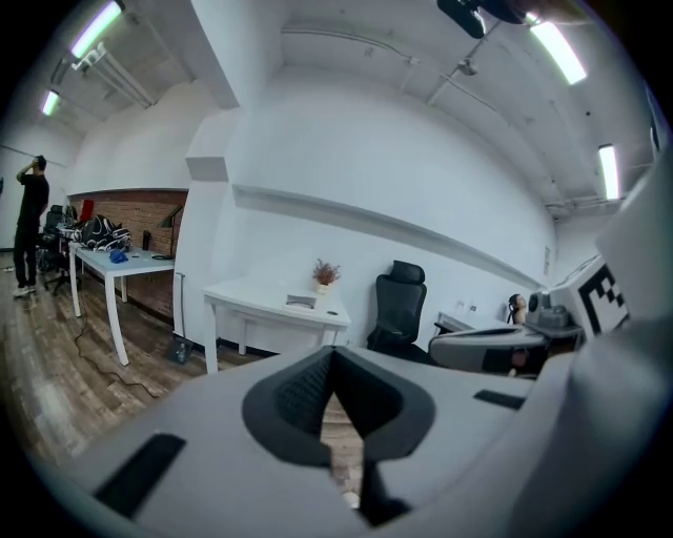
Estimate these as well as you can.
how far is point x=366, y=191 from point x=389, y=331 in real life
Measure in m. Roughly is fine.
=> The direct distance between point x=389, y=331 and point x=366, y=191 works out to 1.0 metres.
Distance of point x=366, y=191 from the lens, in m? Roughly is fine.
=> Measured from the camera, point x=366, y=191 is 1.2 metres away.
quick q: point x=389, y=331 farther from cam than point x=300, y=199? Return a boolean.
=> false
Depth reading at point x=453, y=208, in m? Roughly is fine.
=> The distance from the camera to point x=453, y=208 comes out to 1.3 metres.
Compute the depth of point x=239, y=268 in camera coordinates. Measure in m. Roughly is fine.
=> From the lens, point x=239, y=268 is about 1.3 metres away.
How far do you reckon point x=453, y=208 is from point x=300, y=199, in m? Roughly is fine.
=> distance from point x=453, y=208 to point x=300, y=199 is roughly 1.4 metres
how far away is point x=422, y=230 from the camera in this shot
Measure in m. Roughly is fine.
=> The depth at point x=422, y=230 is 1.3 metres.
